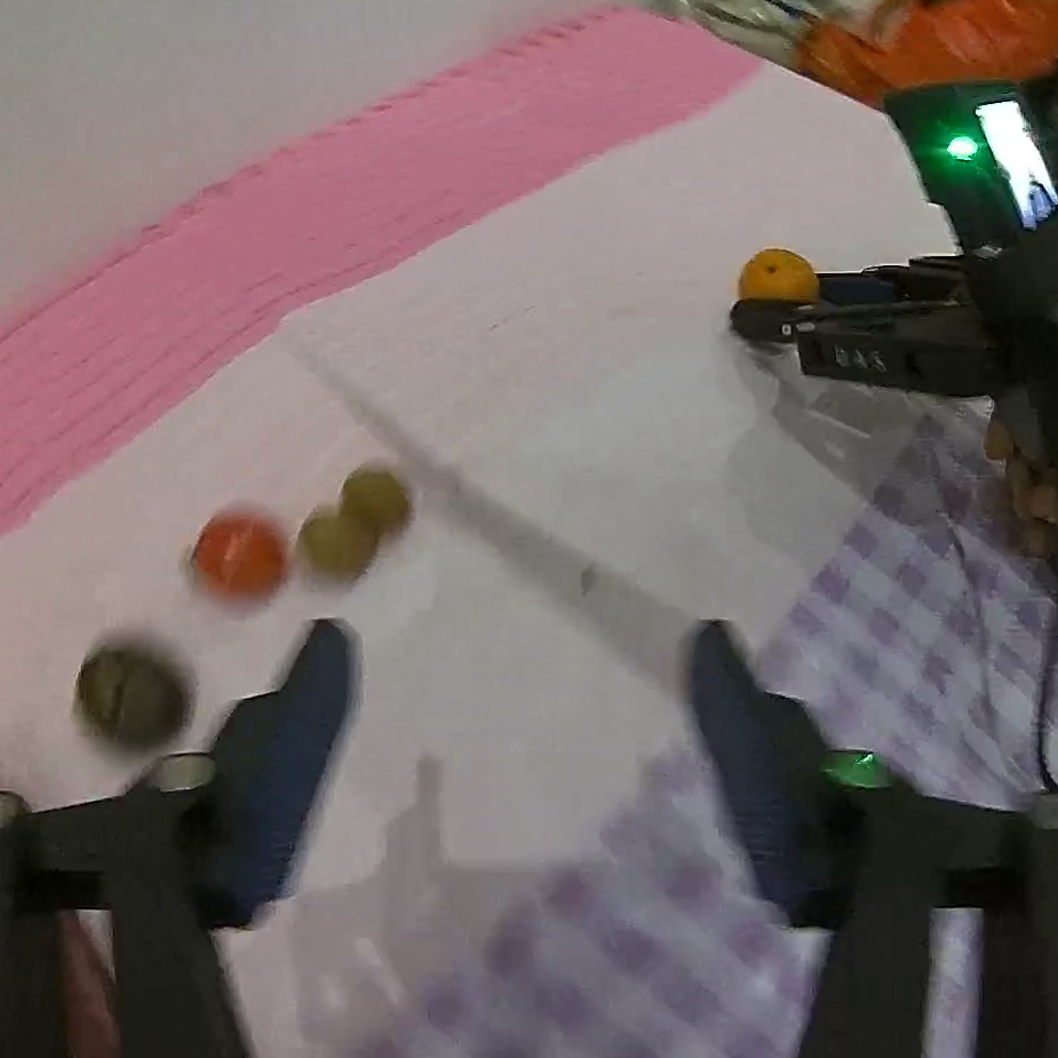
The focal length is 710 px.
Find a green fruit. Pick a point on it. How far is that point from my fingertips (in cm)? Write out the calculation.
Where the fingertips would meet: pixel (519, 636), depth ≈ 13.1 cm
Green fruit: pixel (376, 498), depth ≈ 23.4 cm
Forward = object depth - fingertip depth = 23.4 - 13.1 = 10.3 cm
Right of the fingertips ≈ -4.8 cm
Down from the fingertips ≈ -1.9 cm
Straight-line distance = √(forward² + right² + down²) = √(10.3² + (-4.8)² + (-1.9)²) = 11.5 cm
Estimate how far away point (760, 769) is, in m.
0.08
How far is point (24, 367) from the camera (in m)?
0.30
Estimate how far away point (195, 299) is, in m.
0.32
